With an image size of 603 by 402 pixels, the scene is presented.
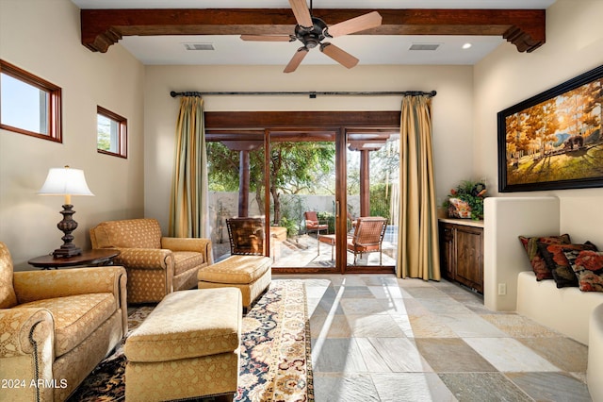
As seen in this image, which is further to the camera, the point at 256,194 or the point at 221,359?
the point at 256,194

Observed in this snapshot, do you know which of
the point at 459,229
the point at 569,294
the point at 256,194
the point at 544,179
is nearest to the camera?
the point at 569,294

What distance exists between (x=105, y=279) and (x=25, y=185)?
125 cm

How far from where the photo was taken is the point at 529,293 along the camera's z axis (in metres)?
2.97

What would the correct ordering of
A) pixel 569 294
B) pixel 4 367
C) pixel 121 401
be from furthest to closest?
pixel 569 294 > pixel 121 401 > pixel 4 367

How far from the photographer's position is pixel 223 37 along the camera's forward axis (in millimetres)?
3799

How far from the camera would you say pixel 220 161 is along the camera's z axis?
4750 millimetres

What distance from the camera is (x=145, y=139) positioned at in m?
4.65

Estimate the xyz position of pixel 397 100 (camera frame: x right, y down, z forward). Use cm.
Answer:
(150, -157, 463)

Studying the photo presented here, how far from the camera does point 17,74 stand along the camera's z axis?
2553mm

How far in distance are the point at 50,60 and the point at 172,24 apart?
1.24m

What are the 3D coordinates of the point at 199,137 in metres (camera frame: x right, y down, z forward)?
(-1.57, -0.97, 4.52)

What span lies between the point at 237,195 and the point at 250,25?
243 centimetres

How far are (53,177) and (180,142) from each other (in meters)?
2.11

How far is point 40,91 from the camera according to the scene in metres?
2.84

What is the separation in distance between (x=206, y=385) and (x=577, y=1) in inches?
180

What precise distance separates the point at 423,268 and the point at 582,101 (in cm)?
266

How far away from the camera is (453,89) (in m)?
4.61

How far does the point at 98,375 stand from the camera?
1.99 m

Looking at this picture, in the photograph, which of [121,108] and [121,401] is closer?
[121,401]

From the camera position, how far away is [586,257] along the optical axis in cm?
251

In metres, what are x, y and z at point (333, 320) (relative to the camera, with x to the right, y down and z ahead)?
(0.31, 1.17, 2.89)
